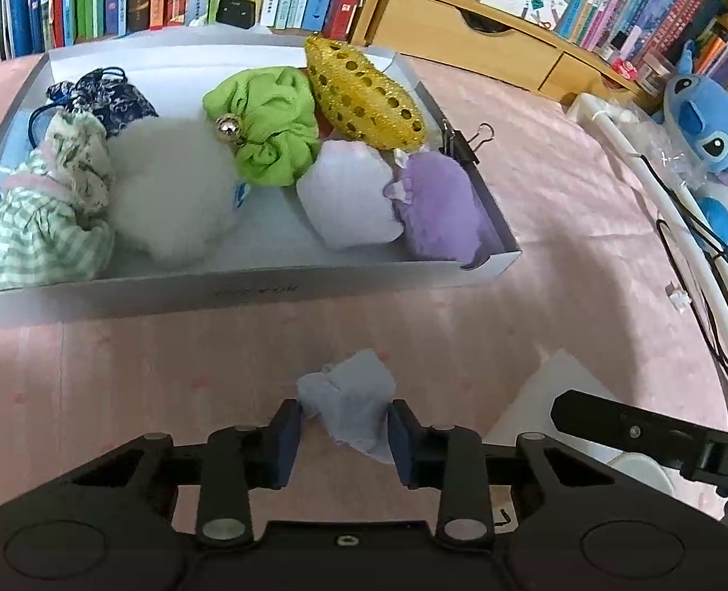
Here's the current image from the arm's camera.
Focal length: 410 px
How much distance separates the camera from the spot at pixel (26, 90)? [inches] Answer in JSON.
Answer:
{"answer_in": 7.1}
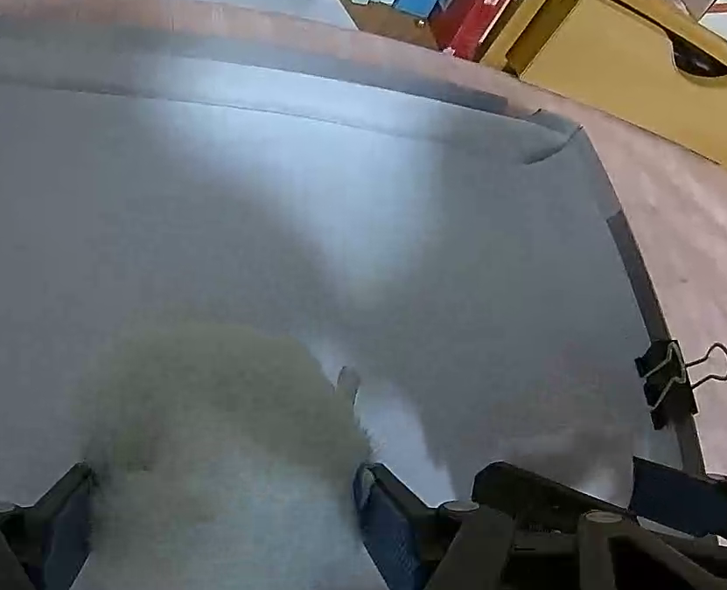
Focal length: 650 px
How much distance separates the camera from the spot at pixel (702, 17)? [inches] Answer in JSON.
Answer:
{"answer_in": 13.4}
